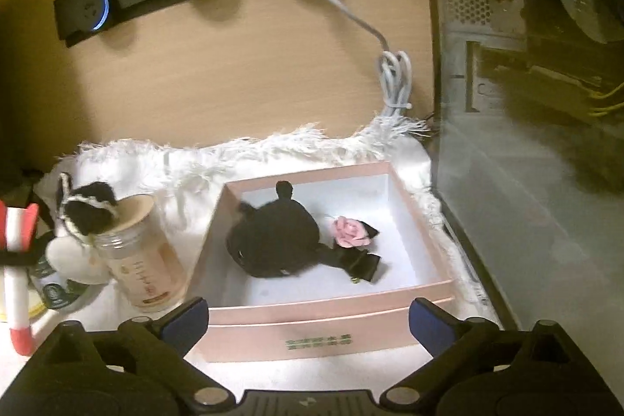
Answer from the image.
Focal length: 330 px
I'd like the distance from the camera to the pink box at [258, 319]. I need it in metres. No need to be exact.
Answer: Roughly 0.20 m
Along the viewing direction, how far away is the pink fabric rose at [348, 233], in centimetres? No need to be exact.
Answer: Roughly 31 cm
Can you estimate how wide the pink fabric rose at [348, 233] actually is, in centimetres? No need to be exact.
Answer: Roughly 3 cm
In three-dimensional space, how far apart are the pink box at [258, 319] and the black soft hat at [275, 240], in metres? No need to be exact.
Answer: Roughly 0.10 m
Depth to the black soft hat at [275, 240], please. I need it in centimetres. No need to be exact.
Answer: Roughly 30 cm
